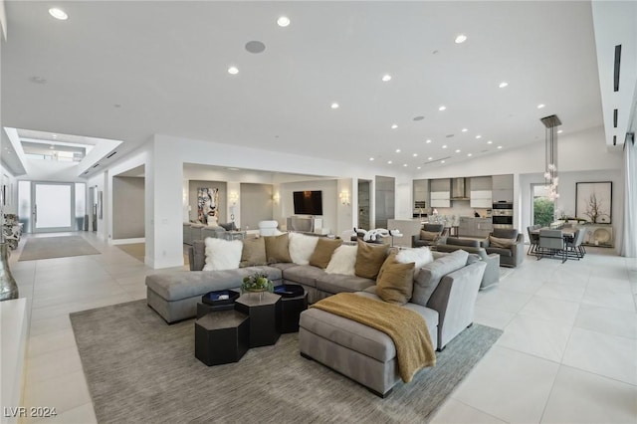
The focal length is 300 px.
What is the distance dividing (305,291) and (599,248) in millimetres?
11178

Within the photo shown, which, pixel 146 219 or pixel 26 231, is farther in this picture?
pixel 26 231

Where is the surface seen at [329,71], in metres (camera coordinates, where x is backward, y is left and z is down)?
(-4.33, -0.17, -2.04)

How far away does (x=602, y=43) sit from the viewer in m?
3.11

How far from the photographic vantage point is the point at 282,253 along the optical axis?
4.95 meters

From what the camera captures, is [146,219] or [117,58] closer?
[117,58]

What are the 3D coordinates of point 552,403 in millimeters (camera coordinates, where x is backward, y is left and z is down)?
(-2240, -1753, 1433)

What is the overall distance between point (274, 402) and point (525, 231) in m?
12.7

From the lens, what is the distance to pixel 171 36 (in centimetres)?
327

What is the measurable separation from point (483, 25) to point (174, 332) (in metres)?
5.06

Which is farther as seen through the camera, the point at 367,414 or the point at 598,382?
the point at 598,382

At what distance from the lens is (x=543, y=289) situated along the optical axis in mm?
5227

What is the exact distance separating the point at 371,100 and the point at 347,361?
4.58 meters

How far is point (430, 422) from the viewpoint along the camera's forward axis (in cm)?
203

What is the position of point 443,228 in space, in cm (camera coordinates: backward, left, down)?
(-947, -395, 52)

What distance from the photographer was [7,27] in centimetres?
295

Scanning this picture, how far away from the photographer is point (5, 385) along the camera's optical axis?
5.84ft

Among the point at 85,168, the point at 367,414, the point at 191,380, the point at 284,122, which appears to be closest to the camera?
the point at 367,414

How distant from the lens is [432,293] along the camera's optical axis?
3.06 m

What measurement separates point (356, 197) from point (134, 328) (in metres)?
9.51

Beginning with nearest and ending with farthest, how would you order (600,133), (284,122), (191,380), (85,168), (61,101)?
(191,380) < (61,101) < (284,122) < (600,133) < (85,168)

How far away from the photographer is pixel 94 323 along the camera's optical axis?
3.62m

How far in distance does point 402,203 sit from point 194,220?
9.76 meters
